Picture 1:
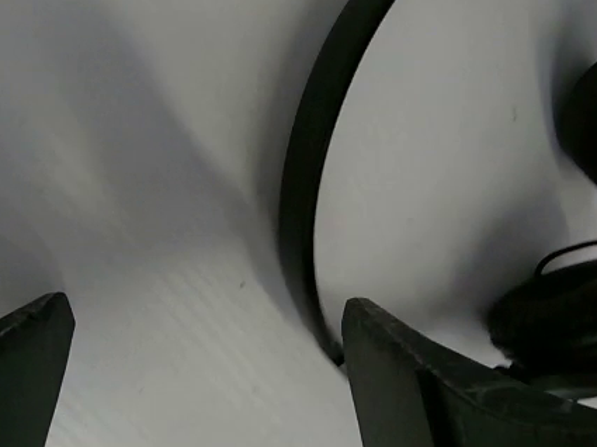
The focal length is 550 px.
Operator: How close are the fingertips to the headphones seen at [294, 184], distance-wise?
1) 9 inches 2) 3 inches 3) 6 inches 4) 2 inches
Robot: 4)
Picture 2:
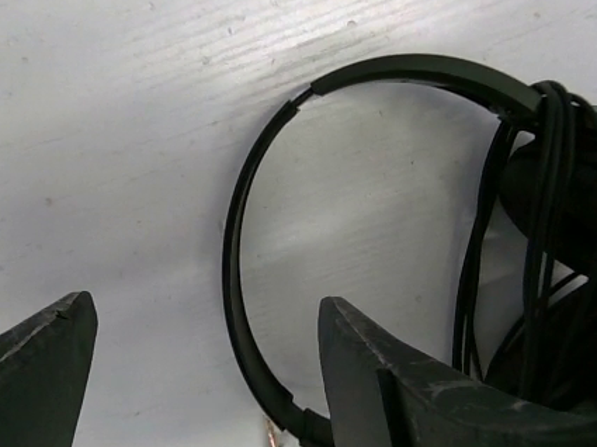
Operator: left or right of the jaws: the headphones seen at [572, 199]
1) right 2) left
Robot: 1)
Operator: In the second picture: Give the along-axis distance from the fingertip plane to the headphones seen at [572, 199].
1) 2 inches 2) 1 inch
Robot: 1)
